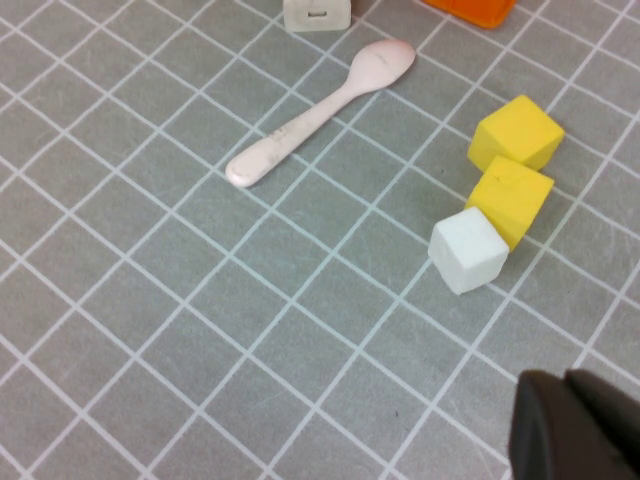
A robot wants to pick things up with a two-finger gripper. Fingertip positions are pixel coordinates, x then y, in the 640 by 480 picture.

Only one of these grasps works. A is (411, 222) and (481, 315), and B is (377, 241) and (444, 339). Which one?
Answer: A

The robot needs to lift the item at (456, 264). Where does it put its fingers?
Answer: [[421, 282], [501, 233]]

